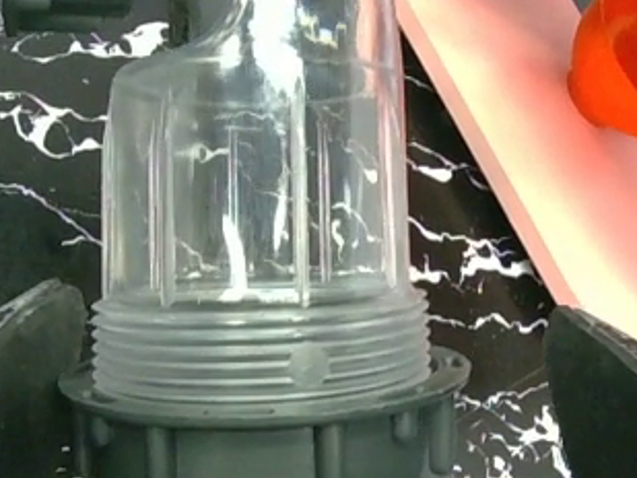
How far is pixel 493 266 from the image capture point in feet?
1.588

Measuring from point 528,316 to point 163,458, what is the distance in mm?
403

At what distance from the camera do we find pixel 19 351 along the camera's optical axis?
12.2 centimetres

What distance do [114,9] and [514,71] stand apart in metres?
0.427

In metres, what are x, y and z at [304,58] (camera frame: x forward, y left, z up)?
(0.118, 0.002, 0.027)

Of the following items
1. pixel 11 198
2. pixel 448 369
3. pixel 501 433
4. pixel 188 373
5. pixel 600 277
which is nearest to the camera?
pixel 188 373

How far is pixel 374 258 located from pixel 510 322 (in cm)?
36.8

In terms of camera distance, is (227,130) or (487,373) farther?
(487,373)

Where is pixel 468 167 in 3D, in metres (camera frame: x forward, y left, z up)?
(0.504, -0.094, 0.045)

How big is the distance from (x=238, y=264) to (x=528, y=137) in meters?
0.419

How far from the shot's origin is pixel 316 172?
0.389ft

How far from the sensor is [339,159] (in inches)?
4.75

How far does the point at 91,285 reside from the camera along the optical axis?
33.9cm

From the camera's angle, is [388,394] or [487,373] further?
[487,373]

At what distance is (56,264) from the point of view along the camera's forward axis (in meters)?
0.334

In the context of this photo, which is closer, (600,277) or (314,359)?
(314,359)

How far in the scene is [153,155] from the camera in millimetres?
119

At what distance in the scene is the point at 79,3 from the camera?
12.7 cm

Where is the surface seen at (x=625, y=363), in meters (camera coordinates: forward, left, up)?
(0.110, -0.042, -0.017)

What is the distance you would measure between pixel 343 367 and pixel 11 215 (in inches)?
9.95

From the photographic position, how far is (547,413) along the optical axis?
46.3 cm

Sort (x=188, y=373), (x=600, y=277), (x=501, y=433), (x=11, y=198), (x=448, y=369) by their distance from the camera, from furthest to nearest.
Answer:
(x=600, y=277), (x=501, y=433), (x=11, y=198), (x=448, y=369), (x=188, y=373)
